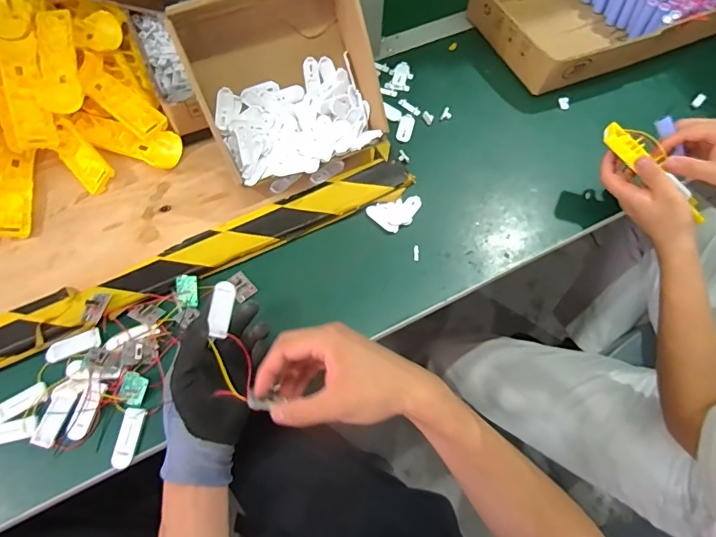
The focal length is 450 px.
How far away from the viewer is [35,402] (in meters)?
0.476

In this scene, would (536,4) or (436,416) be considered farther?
(536,4)

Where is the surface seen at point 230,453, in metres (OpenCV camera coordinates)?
(-0.119, 0.172, 0.424)

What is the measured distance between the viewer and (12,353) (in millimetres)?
490

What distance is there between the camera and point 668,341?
54.9 centimetres

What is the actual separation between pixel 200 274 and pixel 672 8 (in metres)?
0.800

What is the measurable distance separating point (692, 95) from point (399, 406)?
0.722 meters

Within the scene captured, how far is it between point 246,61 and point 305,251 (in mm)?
246

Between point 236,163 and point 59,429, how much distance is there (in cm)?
34.8

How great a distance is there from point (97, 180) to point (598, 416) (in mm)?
740

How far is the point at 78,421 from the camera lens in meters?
0.465

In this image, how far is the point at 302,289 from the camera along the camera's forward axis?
21.50 inches

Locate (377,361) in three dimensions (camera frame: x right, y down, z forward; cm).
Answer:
(1.6, 7.6, 36.9)

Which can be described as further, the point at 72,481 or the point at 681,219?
the point at 681,219

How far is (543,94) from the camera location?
0.696 metres

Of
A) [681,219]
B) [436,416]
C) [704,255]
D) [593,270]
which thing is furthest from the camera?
[593,270]

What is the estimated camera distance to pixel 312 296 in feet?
1.784

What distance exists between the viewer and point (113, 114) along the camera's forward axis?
0.600 metres

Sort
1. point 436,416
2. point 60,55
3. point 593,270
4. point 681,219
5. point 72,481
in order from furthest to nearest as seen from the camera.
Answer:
1. point 593,270
2. point 60,55
3. point 681,219
4. point 72,481
5. point 436,416

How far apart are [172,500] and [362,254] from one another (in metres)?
0.326

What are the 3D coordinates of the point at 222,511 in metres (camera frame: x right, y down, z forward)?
(-0.122, 0.219, 0.411)

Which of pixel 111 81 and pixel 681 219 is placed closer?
pixel 681 219

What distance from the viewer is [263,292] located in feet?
1.770
